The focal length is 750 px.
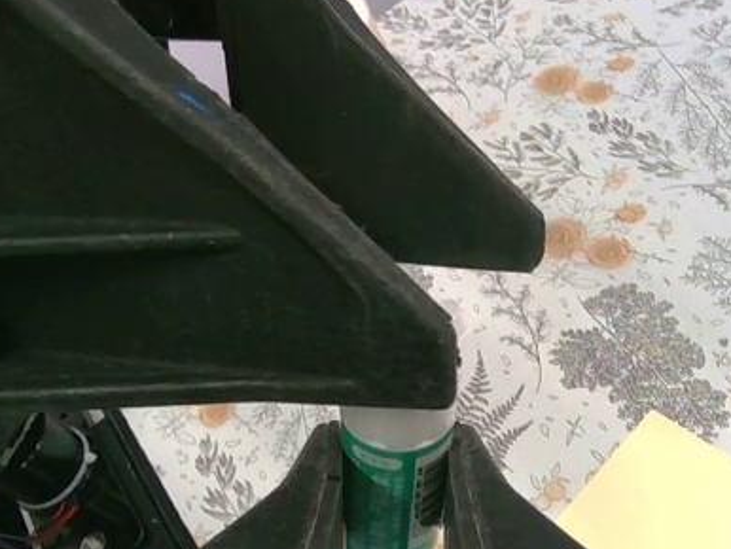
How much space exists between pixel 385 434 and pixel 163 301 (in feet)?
0.128

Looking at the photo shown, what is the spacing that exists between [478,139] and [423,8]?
0.228 meters

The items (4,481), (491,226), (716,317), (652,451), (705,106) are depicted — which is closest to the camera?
(491,226)

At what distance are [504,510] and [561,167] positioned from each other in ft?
1.728

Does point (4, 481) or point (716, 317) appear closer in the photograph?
point (716, 317)

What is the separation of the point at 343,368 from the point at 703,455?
0.377 meters

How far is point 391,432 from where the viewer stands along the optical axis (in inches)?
4.52

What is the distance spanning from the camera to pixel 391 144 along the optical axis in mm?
167

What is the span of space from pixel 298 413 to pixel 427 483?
0.414 meters

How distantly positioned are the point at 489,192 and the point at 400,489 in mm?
71

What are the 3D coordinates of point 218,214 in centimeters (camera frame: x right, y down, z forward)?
(-2.0, -0.8, 10.3)

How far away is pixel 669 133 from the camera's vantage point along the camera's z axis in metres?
0.576

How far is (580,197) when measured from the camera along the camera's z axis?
0.566m

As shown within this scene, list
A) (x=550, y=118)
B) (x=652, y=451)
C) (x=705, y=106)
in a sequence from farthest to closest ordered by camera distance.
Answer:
(x=550, y=118) > (x=705, y=106) > (x=652, y=451)

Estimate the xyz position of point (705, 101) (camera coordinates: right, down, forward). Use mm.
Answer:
(268, -136, 585)

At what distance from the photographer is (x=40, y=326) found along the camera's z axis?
11.7 centimetres

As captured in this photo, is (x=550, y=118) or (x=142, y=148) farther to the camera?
(x=550, y=118)

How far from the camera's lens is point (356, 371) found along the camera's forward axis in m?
0.103

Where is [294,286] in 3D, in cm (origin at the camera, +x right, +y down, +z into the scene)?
(-1.0, 0.2, 10.2)

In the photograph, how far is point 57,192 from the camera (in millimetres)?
109

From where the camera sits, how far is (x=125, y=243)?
4.09 inches

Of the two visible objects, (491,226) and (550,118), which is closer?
(491,226)

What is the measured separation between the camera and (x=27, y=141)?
0.108 meters
